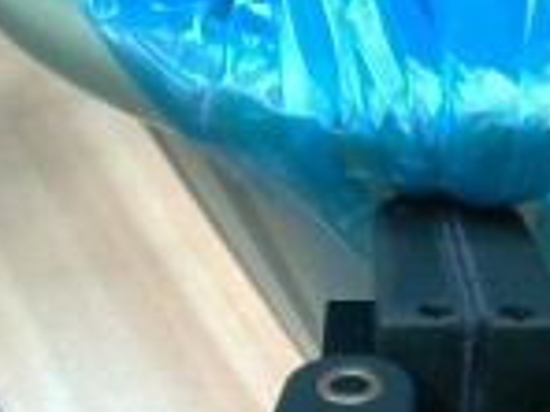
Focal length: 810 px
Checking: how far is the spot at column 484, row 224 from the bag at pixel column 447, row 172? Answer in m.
0.008 m
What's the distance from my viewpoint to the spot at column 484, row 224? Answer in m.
0.094 m
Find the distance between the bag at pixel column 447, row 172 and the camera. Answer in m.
0.095 m
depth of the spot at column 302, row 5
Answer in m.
0.097 m
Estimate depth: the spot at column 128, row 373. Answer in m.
0.300 m
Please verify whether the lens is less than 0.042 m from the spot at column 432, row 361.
no
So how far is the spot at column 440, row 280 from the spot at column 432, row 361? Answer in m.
0.010 m
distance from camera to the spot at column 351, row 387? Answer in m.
0.074 m
